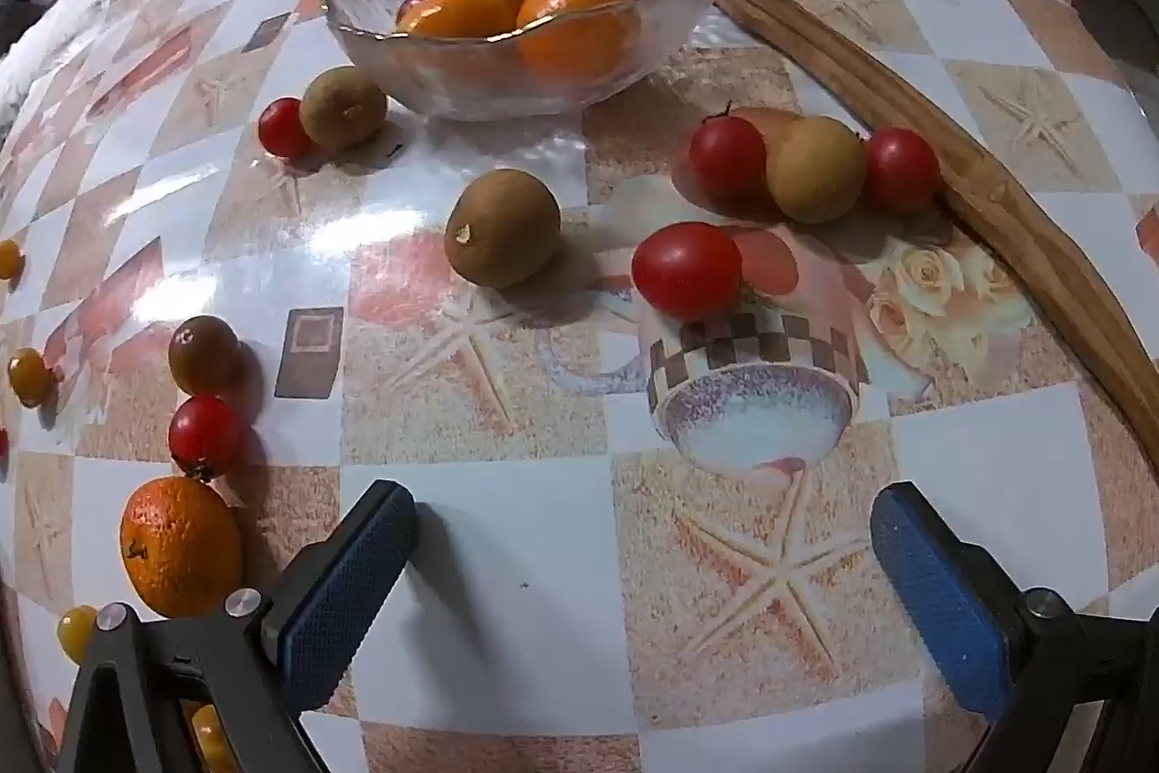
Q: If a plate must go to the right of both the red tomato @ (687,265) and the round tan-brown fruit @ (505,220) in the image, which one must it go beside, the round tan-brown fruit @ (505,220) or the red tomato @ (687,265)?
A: the red tomato
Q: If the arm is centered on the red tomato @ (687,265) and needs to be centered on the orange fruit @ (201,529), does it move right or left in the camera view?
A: left
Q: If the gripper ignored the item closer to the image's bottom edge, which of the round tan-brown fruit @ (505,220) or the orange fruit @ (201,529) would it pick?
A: the round tan-brown fruit
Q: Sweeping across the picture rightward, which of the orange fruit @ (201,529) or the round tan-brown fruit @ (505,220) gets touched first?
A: the orange fruit
